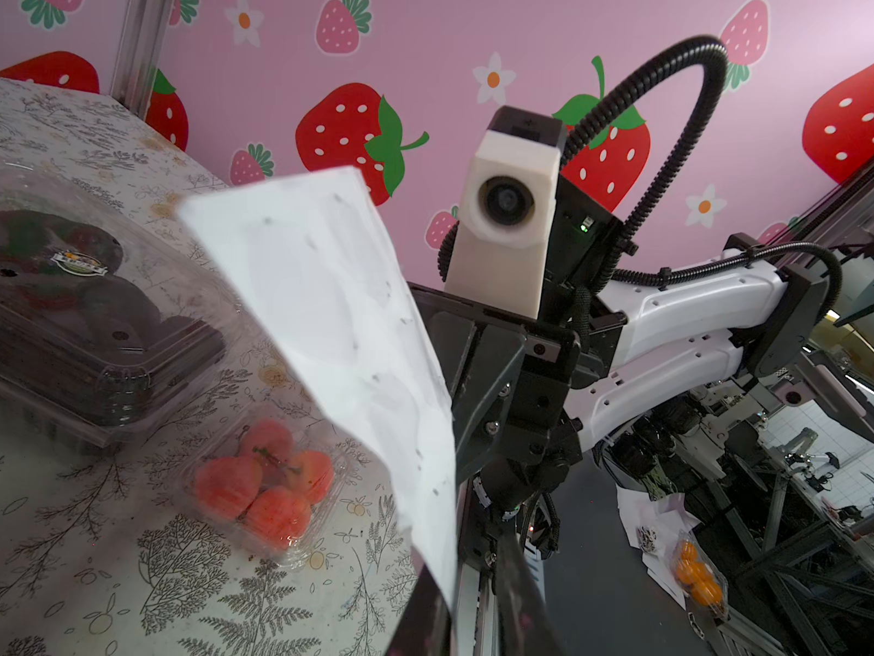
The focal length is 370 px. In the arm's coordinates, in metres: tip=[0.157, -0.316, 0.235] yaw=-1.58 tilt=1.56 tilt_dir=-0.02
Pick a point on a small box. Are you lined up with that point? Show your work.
Small box: at (261, 481)
Where the gripper would land if it went straight down: below the picture
Offset right in the picture: about -0.065 m
Offset up in the picture: about 0.128 m
Picture right, in the arm's axes = (cos(yaw), sin(yaw)) = (cos(-1.58), sin(-1.58)) = (-0.009, -1.000)
Picture up, in the arm's axes = (-sin(yaw), cos(yaw)) = (1.000, -0.009)
Move = offset right * picture right + offset up * picture up = -0.065 * (-0.009, -1.000) + 0.128 * (1.000, -0.009) = (0.129, 0.064) m
Target = tip + move = (0.157, -0.316) + (0.129, 0.064) = (0.286, -0.252) m
Length of the move = sqrt(0.129^2 + 0.064^2) = 0.144 m
Lined up (within 0.02 m)? 0.144 >= 0.02, so no
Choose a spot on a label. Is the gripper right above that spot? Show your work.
Label: at (75, 263)
Where the gripper would land if it went straight down: below the picture
Offset right in the picture: about -0.233 m
Offset up in the picture: about 0.177 m
Picture right, in the arm's axes = (cos(yaw), sin(yaw)) = (cos(-1.58), sin(-1.58)) = (-0.009, -1.000)
Picture up, in the arm's axes = (-sin(yaw), cos(yaw)) = (1.000, -0.009)
Move = offset right * picture right + offset up * picture up = -0.233 * (-0.009, -1.000) + 0.177 * (1.000, -0.009) = (0.179, 0.231) m
Target = tip + move = (0.157, -0.316) + (0.179, 0.231) = (0.336, -0.085) m
Length of the move = sqrt(0.179^2 + 0.231^2) = 0.292 m
Lined up (within 0.02 m)? 0.292 >= 0.02, so no
